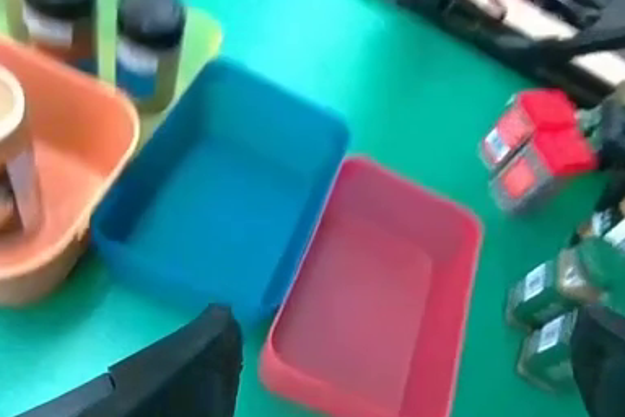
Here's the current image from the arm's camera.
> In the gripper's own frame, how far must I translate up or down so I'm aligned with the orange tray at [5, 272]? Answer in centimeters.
It's 5.3 cm down in the gripper's frame.
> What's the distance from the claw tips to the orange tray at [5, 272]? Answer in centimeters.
25.2 cm in a straight line.
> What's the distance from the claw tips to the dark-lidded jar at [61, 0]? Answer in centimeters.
34.8 cm in a straight line.
